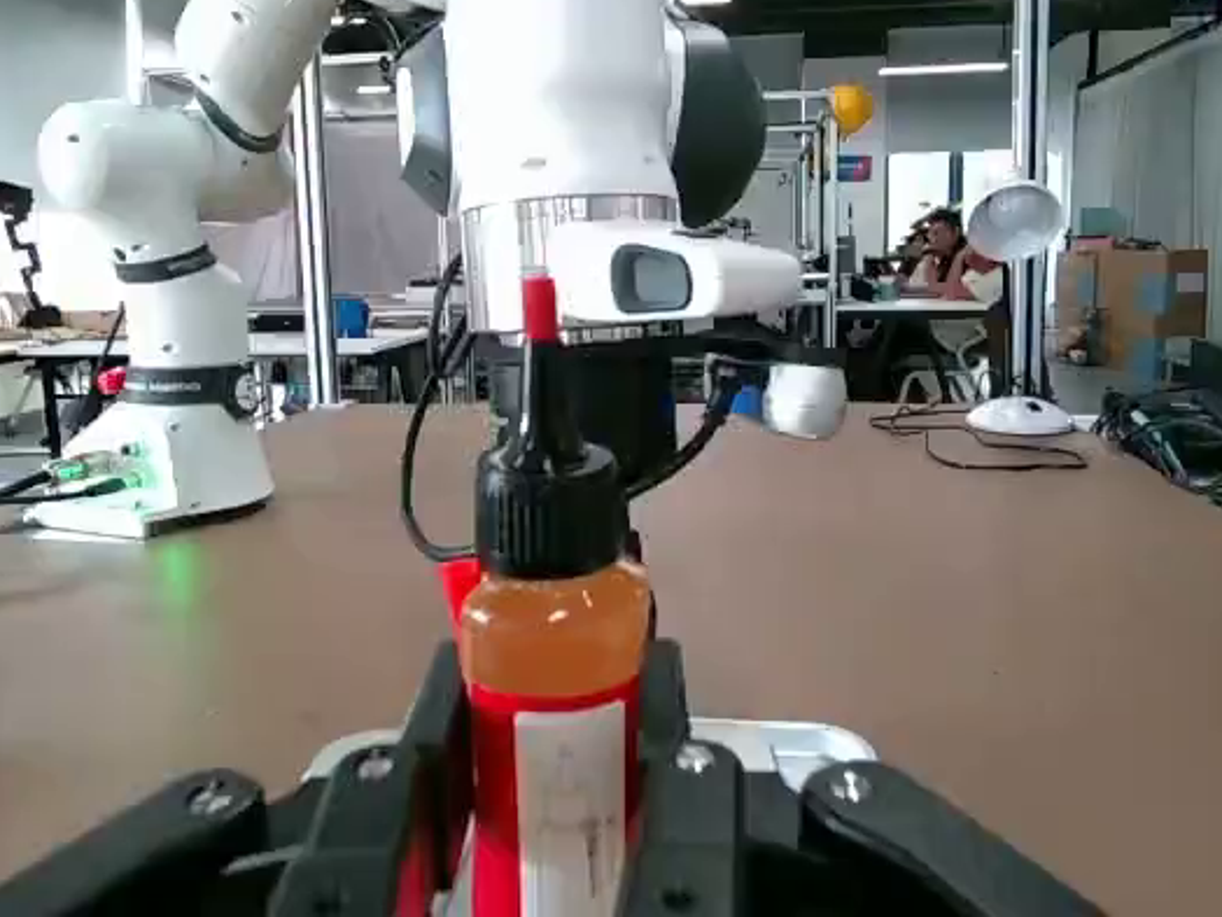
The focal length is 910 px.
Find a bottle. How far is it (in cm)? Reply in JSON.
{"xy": [556, 607], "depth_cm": 12.2}
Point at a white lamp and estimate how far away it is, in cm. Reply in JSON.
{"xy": [1017, 218], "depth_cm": 113.1}
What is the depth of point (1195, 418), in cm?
102.8
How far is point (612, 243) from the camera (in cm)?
30.7
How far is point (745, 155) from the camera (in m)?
0.43
